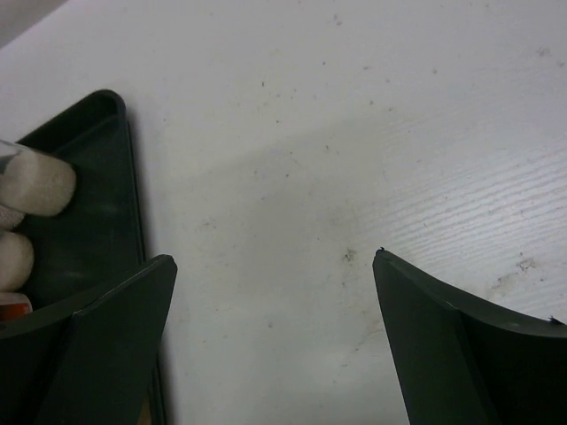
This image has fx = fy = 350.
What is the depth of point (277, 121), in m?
0.274
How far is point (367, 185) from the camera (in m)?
0.233
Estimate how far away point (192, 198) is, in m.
0.289
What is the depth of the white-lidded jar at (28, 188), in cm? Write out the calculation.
True span ~ 6.0 cm
Opposite edges: (21, 212), (41, 152)
Span in the image = sqrt((41 - 21)**2 + (212 - 152)**2) = 63 px
Distance = focal length * true span / span in the image = 350 * 6.0 / 63 = 33.3 cm
